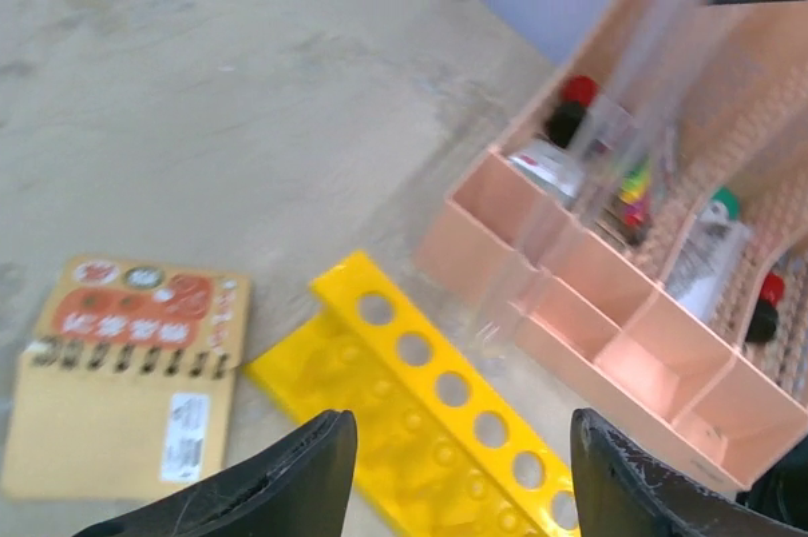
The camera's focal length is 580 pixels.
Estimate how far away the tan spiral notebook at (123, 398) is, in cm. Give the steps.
True span ~ 14.4 cm
Endpoints: (110, 497), (143, 261)
Span in the image = sqrt((143 - 110)**2 + (497 - 261)**2) = 238 px
Depth = focal length * true span / span in the image = 580 * 14.4 / 238 = 35.1 cm
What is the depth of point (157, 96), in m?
0.421
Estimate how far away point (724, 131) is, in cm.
56.4
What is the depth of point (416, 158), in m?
0.499
